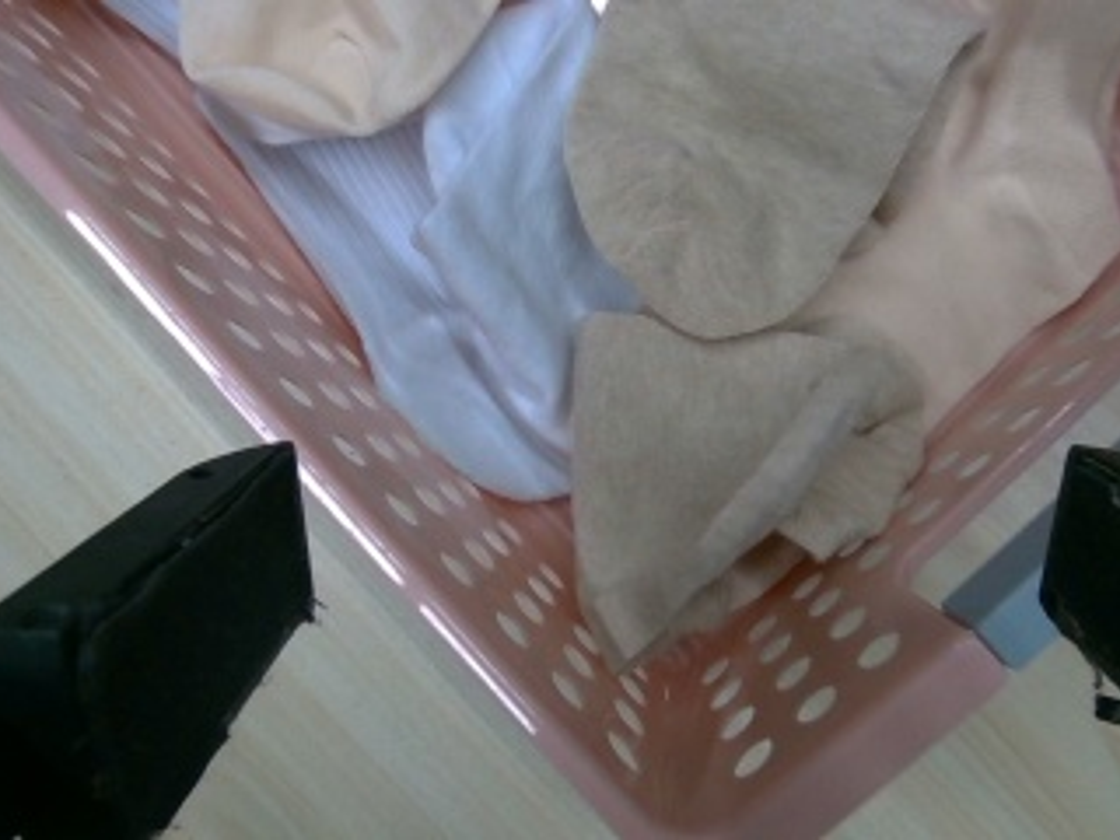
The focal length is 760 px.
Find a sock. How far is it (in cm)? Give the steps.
Location: (750, 106)
Opposite edges: (572, 169), (894, 169)
Span in pixels = 894 - 572 = 322 px
Real span ~ 7.5 cm
Distance from the camera = focal length * real span / span in pixels = 760 * 7.5 / 322 = 17.7 cm
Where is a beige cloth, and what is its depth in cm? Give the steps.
Location: (323, 64)
Opposite edges: (187, 71), (449, 71)
Span in pixels = 449 - 187 = 262 px
Real span ~ 6.3 cm
Distance from the camera = focal length * real span / span in pixels = 760 * 6.3 / 262 = 18.3 cm
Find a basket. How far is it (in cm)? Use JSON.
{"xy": [740, 743], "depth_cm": 14.4}
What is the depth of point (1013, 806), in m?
0.20
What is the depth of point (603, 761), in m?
0.13
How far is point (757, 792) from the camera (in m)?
0.13
